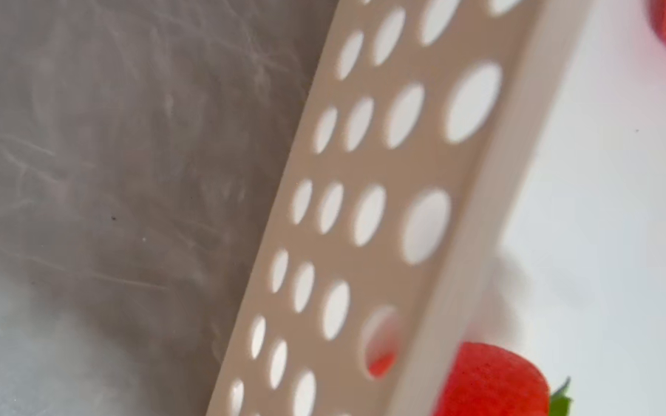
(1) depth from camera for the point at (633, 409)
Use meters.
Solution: ~0.194 m.
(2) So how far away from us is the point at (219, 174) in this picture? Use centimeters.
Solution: ~12.7 cm.
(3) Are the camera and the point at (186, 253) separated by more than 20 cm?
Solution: No.
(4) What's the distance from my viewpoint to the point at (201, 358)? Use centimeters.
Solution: ~12.7 cm.
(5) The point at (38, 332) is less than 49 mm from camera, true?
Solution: No.
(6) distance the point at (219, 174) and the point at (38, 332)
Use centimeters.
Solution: ~6.0 cm.
